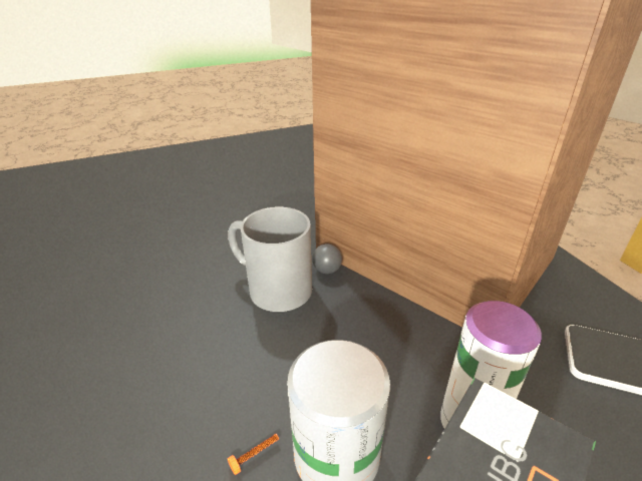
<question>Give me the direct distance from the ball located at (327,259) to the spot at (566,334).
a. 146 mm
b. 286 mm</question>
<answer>b.</answer>
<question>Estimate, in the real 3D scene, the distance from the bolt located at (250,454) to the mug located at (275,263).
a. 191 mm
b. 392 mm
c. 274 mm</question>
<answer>a.</answer>
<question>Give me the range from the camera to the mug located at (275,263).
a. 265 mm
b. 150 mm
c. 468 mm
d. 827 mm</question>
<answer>c.</answer>
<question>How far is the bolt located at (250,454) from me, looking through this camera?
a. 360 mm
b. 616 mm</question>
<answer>a.</answer>
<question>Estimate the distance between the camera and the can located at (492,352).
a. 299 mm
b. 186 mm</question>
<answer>a.</answer>
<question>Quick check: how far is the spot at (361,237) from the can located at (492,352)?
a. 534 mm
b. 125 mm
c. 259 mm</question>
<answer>c.</answer>
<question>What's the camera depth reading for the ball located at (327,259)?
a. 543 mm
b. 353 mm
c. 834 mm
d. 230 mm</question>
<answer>a.</answer>
